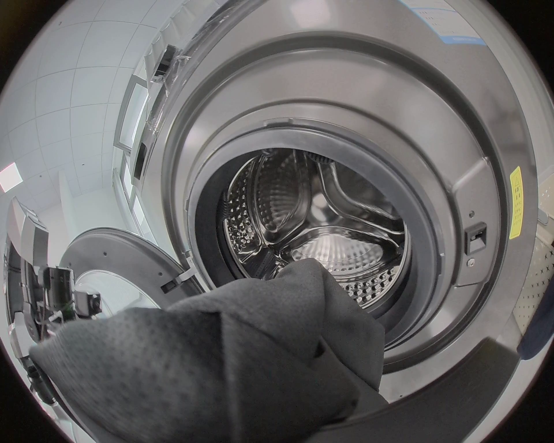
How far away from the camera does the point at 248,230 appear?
1.685ft

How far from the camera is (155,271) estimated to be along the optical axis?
0.22 meters

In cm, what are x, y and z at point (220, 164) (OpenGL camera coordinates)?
(-5.8, 5.8, -14.1)

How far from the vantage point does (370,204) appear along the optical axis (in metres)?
0.35

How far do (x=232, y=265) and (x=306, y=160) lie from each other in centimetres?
32.7

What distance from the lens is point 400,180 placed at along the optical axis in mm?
81

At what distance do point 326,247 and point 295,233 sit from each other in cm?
11.0

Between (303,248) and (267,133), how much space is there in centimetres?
43.2

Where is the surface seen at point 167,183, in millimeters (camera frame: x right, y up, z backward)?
(-181, 62, -209)

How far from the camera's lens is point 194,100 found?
0.13m

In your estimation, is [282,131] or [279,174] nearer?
[282,131]

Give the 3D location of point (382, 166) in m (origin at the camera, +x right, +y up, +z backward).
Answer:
(0.069, 0.036, -0.083)

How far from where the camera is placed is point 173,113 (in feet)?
0.47

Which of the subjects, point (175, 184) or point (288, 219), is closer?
point (175, 184)

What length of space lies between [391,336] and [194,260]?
13.01 inches

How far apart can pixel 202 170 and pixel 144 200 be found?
27.4cm

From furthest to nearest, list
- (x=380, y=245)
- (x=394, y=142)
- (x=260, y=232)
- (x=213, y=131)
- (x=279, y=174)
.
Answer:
1. (x=260, y=232)
2. (x=279, y=174)
3. (x=380, y=245)
4. (x=213, y=131)
5. (x=394, y=142)

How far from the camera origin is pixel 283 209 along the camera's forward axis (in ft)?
1.57

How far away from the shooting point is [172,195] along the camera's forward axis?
21.9 cm

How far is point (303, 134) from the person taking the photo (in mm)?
98

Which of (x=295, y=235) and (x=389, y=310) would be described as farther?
(x=295, y=235)

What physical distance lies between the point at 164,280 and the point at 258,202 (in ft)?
1.21

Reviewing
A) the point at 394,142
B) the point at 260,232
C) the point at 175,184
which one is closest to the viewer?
the point at 394,142
